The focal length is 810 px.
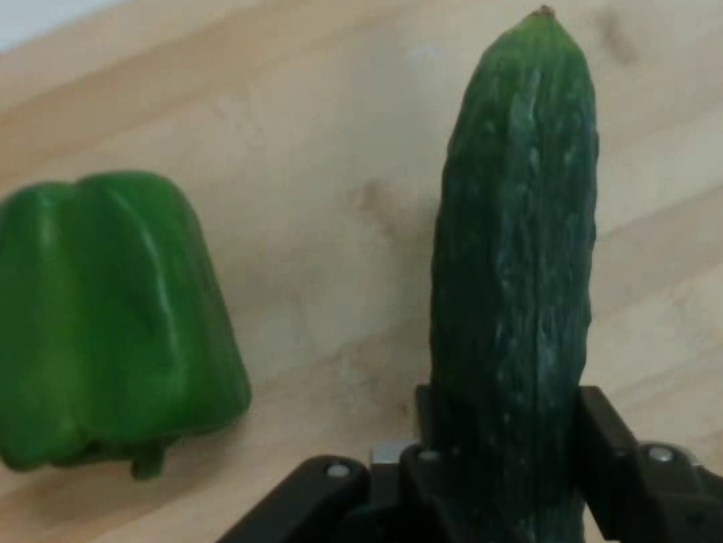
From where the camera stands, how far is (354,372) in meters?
0.235

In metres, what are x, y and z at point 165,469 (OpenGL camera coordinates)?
(-0.057, -0.057, -0.235)

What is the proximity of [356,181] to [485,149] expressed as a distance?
9.1cm

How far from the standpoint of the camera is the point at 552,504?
15.7cm

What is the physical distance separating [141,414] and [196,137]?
0.294 ft

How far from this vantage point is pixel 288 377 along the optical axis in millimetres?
235

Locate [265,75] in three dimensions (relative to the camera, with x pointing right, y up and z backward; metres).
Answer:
(-0.028, 0.058, -0.243)

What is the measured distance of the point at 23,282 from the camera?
196mm

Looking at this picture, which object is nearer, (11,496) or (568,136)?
(568,136)

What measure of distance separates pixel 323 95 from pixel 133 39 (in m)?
0.059

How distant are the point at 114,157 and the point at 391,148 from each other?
0.268ft

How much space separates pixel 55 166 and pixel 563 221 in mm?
157

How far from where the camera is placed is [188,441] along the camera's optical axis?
0.760 feet

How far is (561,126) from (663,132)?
0.104 meters

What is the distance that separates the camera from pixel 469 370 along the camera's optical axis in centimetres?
15.6

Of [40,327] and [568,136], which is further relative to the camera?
[40,327]

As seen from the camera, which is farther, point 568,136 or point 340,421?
point 340,421

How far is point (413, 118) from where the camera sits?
242mm

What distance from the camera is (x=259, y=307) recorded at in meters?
0.237

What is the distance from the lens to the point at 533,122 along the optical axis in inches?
5.87

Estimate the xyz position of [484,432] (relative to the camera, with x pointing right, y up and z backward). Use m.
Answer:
(0.024, -0.031, -0.155)
